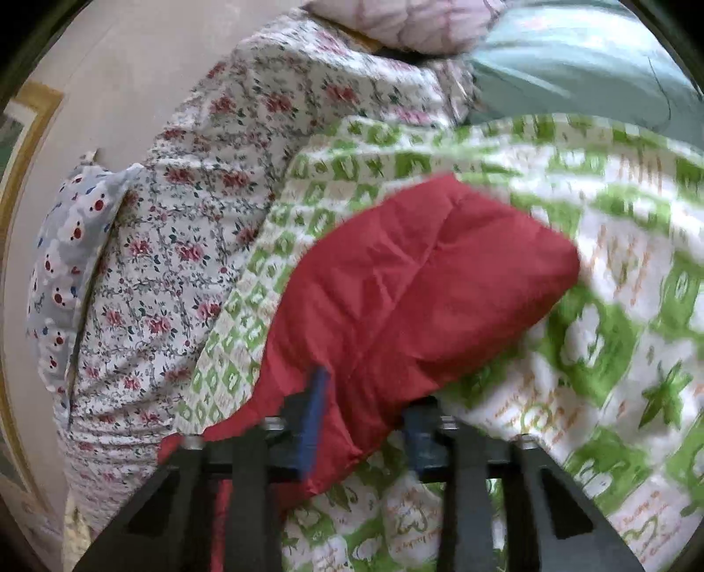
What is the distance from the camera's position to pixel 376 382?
9.6 cm

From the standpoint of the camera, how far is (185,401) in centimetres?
40.7

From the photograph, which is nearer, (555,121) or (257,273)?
(555,121)

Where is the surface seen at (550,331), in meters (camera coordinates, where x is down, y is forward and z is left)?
(0.013, 0.096, -0.084)

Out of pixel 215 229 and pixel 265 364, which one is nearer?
pixel 265 364

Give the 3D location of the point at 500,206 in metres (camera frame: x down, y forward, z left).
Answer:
(-0.042, 0.102, -0.063)

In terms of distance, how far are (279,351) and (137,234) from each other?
43.8 cm

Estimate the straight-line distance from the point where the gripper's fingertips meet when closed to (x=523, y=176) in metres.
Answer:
0.155

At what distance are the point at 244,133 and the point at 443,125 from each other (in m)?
0.303

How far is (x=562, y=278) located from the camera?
0.078 meters

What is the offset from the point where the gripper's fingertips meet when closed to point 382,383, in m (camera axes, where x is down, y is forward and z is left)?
(-0.007, -0.035, -0.008)

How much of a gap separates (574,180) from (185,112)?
1.846 ft

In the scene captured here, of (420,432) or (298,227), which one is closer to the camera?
(420,432)

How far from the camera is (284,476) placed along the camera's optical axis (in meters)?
0.061

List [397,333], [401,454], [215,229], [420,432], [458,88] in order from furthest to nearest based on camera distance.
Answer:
[215,229], [458,88], [401,454], [397,333], [420,432]

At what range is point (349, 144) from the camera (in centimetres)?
30.9

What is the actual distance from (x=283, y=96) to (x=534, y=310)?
0.437m

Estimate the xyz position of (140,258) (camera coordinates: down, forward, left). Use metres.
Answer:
(-0.078, 0.368, 0.389)

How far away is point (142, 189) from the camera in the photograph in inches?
13.65

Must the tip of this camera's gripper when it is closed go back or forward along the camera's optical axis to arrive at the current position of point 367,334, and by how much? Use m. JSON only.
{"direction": "back", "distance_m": 0.021}

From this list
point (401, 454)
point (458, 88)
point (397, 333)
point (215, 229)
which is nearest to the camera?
point (397, 333)

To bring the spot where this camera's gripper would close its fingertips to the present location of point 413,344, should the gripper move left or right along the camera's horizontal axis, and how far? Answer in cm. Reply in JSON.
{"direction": "right", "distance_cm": 1.9}

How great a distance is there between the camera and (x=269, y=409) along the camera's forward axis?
14.8 cm

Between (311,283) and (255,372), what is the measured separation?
0.212 m

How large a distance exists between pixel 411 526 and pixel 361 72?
1.569 ft

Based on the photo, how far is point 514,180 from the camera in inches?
5.35

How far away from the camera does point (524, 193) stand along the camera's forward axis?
0.407ft
